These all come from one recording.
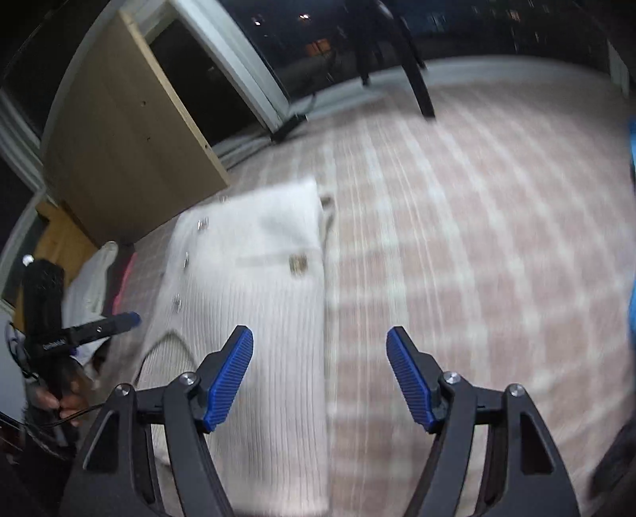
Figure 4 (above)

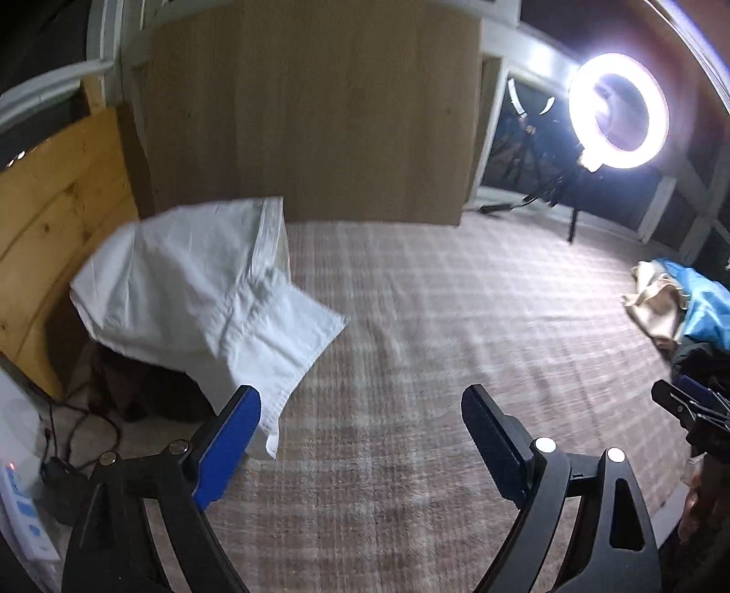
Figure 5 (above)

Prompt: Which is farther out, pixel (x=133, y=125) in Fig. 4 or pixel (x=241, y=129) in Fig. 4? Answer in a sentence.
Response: Between pixel (x=133, y=125) in Fig. 4 and pixel (x=241, y=129) in Fig. 4, the object deeper in the scene is pixel (x=241, y=129) in Fig. 4.

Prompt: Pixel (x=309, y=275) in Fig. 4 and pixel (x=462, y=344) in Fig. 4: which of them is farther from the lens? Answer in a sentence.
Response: Depth comparison of pixel (x=309, y=275) in Fig. 4 and pixel (x=462, y=344) in Fig. 4: the farther is pixel (x=309, y=275) in Fig. 4.

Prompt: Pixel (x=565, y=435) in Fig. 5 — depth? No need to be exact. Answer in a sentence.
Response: The distance between the lens and pixel (x=565, y=435) in Fig. 5 is 214 mm.

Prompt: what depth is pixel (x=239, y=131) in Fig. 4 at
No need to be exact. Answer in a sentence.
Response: The distance between the lens and pixel (x=239, y=131) in Fig. 4 is 426 mm.

